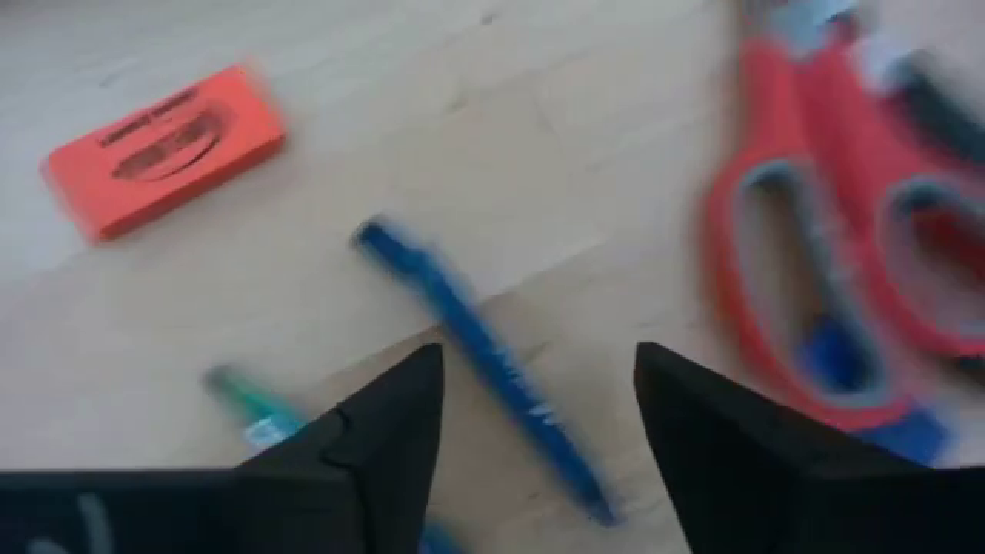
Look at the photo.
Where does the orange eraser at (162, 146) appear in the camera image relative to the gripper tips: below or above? above
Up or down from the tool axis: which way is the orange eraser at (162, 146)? up
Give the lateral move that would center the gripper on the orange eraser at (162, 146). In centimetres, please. left: 7.9 cm
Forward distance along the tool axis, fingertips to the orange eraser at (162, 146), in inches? 0.4 in
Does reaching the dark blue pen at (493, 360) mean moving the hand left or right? left
